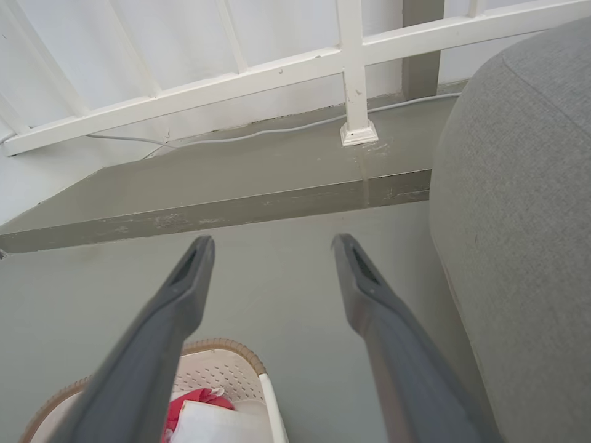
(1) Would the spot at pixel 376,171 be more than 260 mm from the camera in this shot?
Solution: Yes.
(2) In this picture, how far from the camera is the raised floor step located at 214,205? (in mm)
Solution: 604 mm.
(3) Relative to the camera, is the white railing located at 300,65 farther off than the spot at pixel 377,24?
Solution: No.
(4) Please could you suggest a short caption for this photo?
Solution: Gripper above a basket near a railing
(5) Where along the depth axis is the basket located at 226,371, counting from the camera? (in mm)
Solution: 329 mm.
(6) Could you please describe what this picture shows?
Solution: Two grey gripper fingers reach over a grey-green floor, with a pale basket holding red and white items below, a rounded grey upholstered object on the right, and a white railing on a raised ledge behind.
